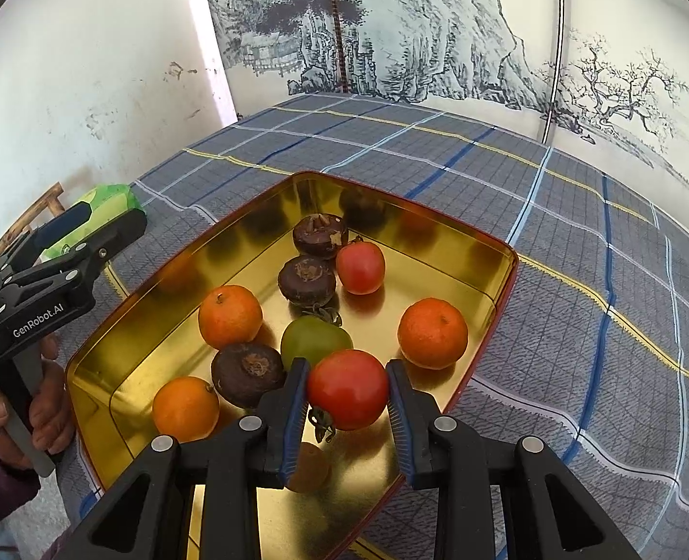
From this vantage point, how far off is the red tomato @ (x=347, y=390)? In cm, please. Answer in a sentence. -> The red tomato @ (x=347, y=390) lies at roughly 9.7 centimetres from the camera.
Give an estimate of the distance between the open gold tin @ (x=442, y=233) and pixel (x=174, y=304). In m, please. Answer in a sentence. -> The segment joining the open gold tin @ (x=442, y=233) and pixel (x=174, y=304) has a length of 0.187 metres.
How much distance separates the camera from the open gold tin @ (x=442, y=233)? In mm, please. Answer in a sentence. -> Along the camera's viewing axis, the open gold tin @ (x=442, y=233) is 184 millimetres out.
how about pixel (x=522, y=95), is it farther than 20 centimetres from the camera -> Yes.
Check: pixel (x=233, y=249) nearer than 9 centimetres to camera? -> No.
